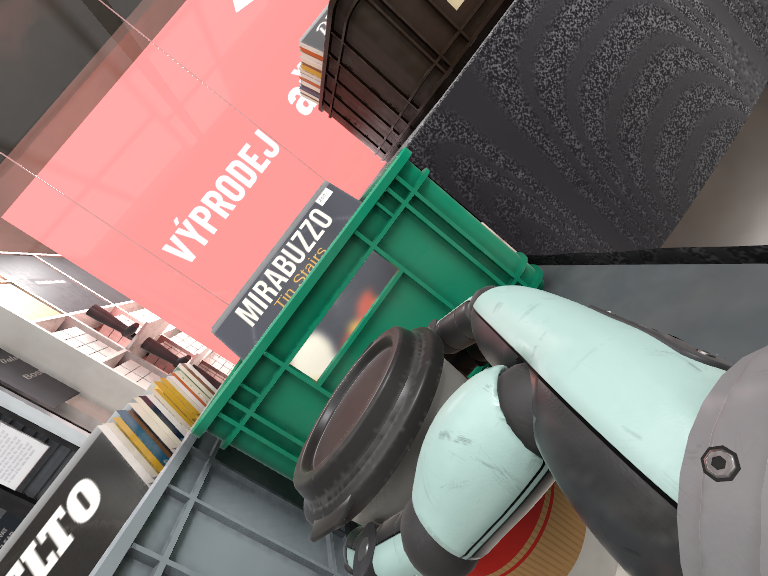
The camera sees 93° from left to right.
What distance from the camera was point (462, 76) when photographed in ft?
1.810

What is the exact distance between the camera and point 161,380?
0.458 m

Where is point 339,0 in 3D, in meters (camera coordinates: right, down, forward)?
(-0.066, -0.426, 0.540)

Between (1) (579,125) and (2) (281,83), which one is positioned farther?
(2) (281,83)

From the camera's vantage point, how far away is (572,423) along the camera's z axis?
65 millimetres

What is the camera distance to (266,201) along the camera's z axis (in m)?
3.226

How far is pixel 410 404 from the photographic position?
119 mm

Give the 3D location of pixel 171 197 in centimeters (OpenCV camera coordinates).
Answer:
(-178.3, -75.9, 306.1)

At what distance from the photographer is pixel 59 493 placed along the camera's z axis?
308 millimetres

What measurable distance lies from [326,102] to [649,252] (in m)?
0.763

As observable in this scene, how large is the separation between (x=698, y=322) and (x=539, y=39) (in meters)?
0.534

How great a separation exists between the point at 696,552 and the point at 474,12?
0.712m

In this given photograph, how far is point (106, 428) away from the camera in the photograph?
322 millimetres

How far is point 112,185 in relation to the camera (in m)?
2.963

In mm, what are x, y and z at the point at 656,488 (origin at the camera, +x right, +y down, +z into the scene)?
(38, 28, 50)

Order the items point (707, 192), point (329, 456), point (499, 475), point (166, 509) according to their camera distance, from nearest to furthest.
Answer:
1. point (499, 475)
2. point (329, 456)
3. point (166, 509)
4. point (707, 192)

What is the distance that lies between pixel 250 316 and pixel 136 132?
327.2 centimetres

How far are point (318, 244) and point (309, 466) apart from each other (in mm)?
474

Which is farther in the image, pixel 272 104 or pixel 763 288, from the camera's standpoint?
pixel 272 104

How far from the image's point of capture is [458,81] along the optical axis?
55.1 centimetres

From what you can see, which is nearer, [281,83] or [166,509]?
[166,509]

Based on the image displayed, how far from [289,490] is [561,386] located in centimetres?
41.9

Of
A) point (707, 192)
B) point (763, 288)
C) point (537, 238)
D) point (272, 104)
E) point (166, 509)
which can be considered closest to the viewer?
point (763, 288)
